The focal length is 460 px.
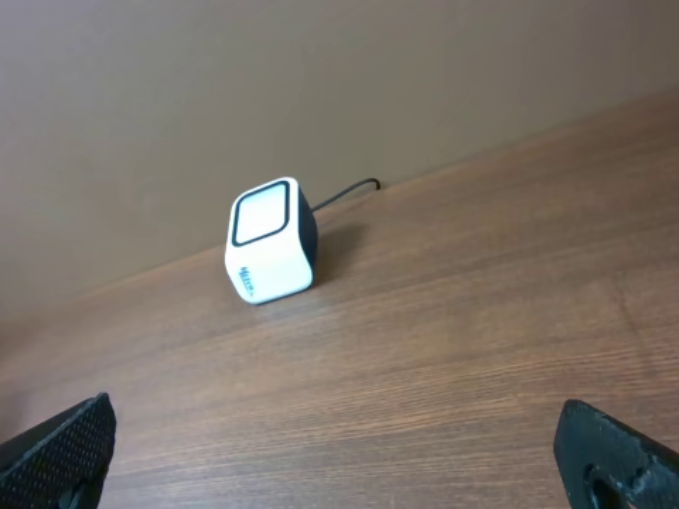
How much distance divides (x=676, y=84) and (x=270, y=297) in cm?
51.0

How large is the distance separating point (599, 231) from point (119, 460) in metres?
0.441

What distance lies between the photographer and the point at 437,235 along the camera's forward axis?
0.465 metres

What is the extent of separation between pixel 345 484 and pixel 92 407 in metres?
0.226

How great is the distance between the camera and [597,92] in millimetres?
528

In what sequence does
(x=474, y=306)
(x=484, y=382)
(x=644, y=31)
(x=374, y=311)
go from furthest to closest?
(x=644, y=31), (x=374, y=311), (x=474, y=306), (x=484, y=382)

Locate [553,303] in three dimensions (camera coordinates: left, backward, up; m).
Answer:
(-0.152, -0.327, -0.035)

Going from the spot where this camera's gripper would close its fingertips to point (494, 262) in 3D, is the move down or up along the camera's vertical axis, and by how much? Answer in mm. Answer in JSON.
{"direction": "up", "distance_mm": 28}

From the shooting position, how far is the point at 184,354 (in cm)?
48.4

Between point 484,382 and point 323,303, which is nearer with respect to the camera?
point 484,382

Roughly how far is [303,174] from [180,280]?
0.767 feet

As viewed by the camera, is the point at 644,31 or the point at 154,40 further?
the point at 154,40

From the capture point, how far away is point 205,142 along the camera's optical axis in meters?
0.622

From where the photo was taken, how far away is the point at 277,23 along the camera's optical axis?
53.0cm

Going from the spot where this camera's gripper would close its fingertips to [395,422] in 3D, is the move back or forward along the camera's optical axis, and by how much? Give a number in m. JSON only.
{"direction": "forward", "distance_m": 0.205}

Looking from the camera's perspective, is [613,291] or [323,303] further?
[323,303]

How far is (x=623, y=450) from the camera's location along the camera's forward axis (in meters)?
0.074

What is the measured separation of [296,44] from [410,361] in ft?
1.304

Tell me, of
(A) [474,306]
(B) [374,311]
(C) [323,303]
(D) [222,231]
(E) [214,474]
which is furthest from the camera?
(D) [222,231]

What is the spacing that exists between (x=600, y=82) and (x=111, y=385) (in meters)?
0.644

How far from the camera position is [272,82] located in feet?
1.860

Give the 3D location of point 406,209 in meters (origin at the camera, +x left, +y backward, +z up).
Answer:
(-0.079, -0.541, 0.052)

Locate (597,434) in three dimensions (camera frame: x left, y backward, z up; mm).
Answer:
(-46, -81, -32)

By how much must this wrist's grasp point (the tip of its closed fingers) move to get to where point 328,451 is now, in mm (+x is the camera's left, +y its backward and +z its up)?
(6, -208, -96)

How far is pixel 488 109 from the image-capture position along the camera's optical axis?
0.554 m

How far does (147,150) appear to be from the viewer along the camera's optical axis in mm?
639

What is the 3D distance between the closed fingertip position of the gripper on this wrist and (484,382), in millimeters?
227
